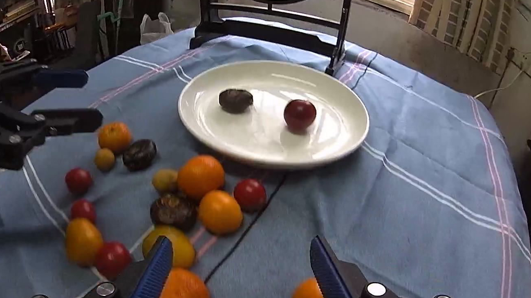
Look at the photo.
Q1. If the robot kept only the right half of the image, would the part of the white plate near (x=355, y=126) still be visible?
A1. Yes

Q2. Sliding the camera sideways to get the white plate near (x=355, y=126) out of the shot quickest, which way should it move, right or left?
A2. Left

